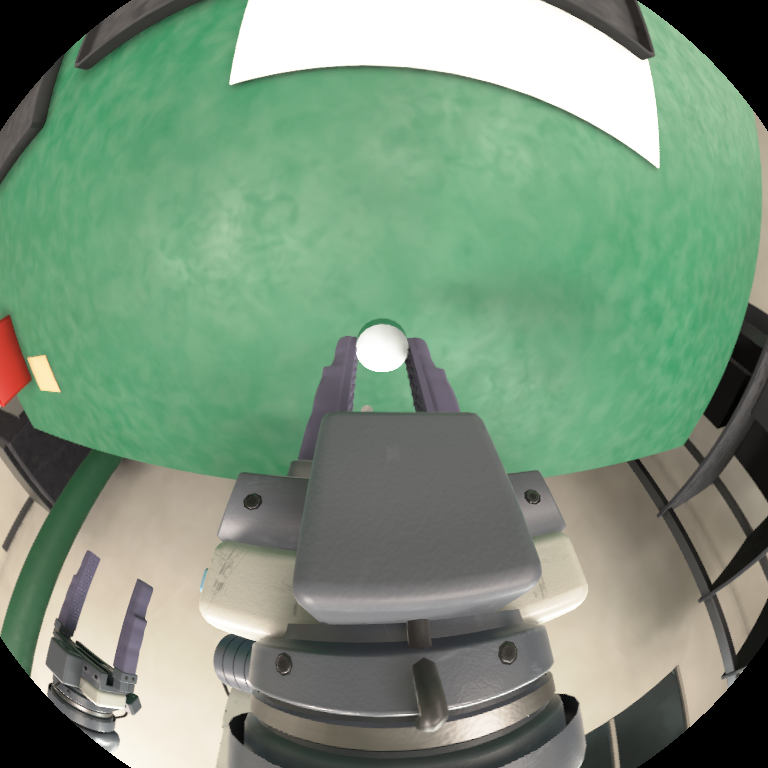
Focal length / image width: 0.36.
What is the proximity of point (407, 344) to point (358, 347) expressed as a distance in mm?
28

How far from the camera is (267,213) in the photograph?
0.229 meters

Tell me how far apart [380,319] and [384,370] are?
0.099 feet

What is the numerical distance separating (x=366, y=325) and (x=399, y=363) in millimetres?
29

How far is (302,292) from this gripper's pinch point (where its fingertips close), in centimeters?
16.1

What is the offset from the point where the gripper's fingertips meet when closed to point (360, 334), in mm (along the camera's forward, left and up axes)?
(-15, 12, 6)

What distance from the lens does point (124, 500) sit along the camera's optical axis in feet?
3.486

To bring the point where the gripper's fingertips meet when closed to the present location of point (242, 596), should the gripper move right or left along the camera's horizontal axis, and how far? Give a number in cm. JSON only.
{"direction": "left", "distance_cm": 2.5}

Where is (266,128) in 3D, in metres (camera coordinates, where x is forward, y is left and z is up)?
(0.176, 0.118, 0.257)

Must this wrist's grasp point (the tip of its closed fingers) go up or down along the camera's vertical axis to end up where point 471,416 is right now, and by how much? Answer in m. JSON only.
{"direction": "down", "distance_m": 0.027}

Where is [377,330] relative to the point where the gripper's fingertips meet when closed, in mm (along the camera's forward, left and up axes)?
(-17, 2, 8)

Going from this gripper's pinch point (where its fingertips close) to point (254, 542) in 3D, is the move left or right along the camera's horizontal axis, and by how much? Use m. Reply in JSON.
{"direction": "left", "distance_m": 0.025}

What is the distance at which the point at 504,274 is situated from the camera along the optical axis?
0.272m

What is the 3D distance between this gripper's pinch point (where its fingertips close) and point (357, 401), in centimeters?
19.9

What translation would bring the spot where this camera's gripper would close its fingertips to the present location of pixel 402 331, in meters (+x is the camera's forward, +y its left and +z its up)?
(-0.014, -0.012, 0.008)

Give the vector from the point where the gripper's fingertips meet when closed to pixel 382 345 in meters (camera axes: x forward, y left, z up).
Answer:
(-0.012, -0.001, 0.001)

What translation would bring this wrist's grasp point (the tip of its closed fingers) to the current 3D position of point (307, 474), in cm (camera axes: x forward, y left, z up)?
(-9.5, 2.0, -4.6)

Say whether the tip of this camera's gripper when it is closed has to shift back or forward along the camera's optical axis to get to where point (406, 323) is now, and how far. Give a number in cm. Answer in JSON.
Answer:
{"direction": "forward", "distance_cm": 13.6}

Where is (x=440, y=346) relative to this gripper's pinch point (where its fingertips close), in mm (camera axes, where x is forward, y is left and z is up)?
(152, -68, 23)

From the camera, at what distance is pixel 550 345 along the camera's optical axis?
32.1 centimetres
